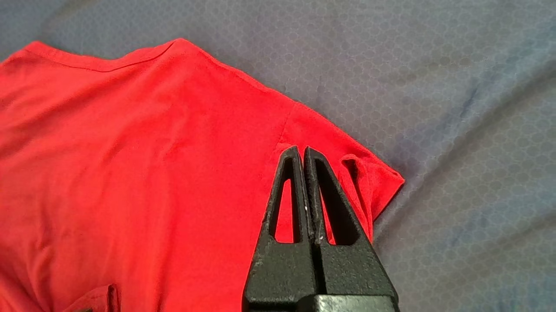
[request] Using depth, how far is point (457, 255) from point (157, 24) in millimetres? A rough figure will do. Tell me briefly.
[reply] Around 336 millimetres.
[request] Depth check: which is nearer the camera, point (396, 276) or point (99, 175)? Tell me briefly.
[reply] Should be point (396, 276).
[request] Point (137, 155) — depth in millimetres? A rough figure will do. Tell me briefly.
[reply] Estimated at 275 millimetres.
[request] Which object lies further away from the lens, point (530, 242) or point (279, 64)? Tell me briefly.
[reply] Looks like point (279, 64).
